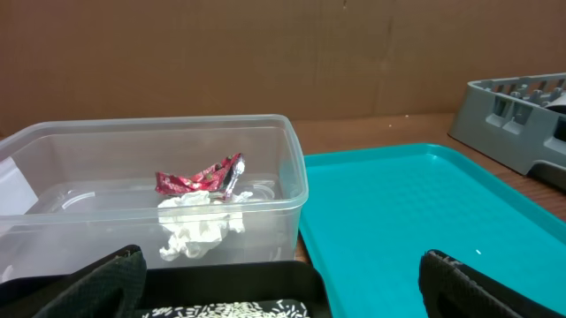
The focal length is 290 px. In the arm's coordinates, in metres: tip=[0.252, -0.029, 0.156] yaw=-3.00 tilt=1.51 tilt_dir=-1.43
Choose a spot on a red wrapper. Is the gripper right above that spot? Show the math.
Red wrapper: at (173, 185)
Where the gripper would land: below the picture
Gap right in the picture ≈ -0.129 m
Gap up in the picture ≈ 0.216 m
Picture right, in the arm's axes = (cos(yaw), sin(yaw)) = (cos(-3.00), sin(-3.00)) = (-0.990, -0.141)
Picture up, in the arm's axes = (-sin(yaw), cos(yaw)) = (0.141, -0.990)
Move = gap right · picture right + gap up · picture up = -0.129 · (-0.990, -0.141) + 0.216 · (0.141, -0.990) = (0.158, -0.196) m
Target = tip + move = (0.252, -0.029) + (0.158, -0.196) = (0.410, -0.225) m
Length of the move = √(0.158² + (-0.196)²) = 0.252 m
Lined up (within 0.02 m)? 0.252 ≥ 0.02, so no
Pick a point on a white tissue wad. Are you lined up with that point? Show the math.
White tissue wad: at (197, 230)
Where the gripper would land: below the picture
Gap right in the picture ≈ -0.067 m
Gap up in the picture ≈ 0.108 m
Picture right, in the arm's axes = (cos(yaw), sin(yaw)) = (cos(-3.00), sin(-3.00)) = (-0.990, -0.141)
Picture up, in the arm's axes = (-sin(yaw), cos(yaw)) = (0.141, -0.990)
Move = gap right · picture right + gap up · picture up = -0.067 · (-0.990, -0.141) + 0.108 · (0.141, -0.990) = (0.082, -0.097) m
Target = tip + move = (0.252, -0.029) + (0.082, -0.097) = (0.334, -0.126) m
Length of the move = √(0.082² + (-0.097)²) = 0.127 m
Lined up (within 0.02 m)? 0.127 ≥ 0.02, so no
